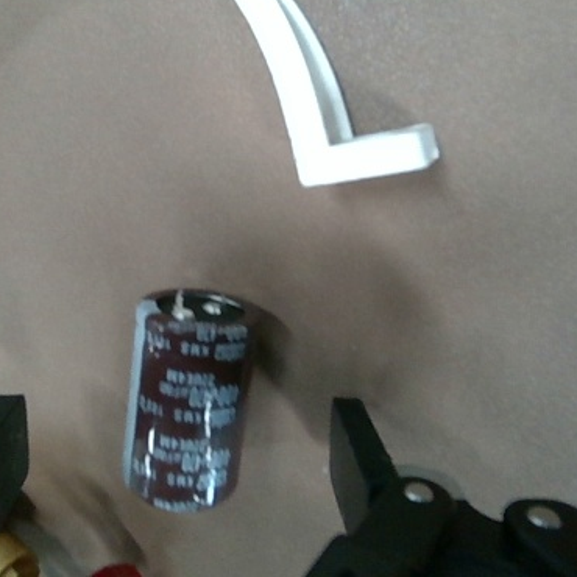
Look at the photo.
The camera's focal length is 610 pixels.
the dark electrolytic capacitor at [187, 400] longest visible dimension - 5 cm
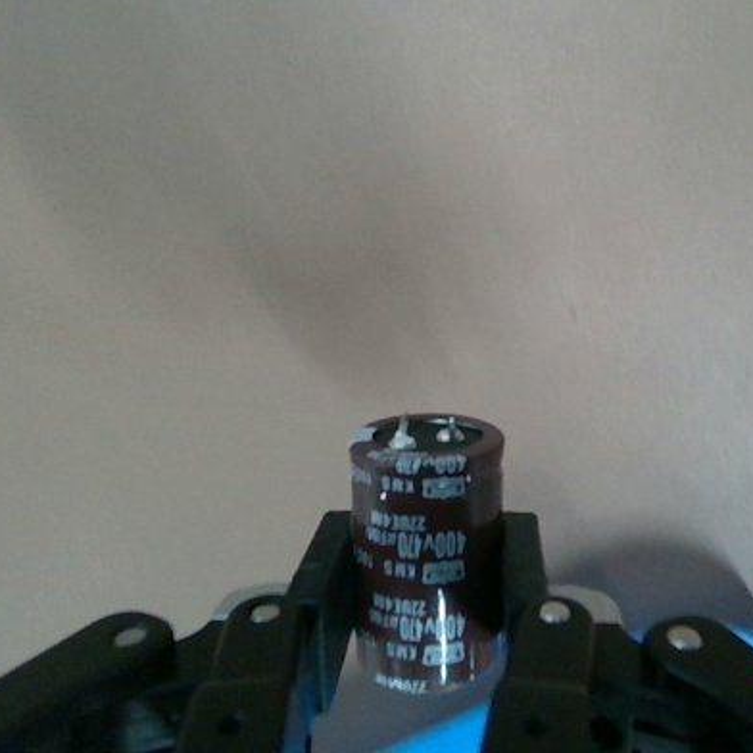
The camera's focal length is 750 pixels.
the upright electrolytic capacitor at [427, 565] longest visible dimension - 5 cm
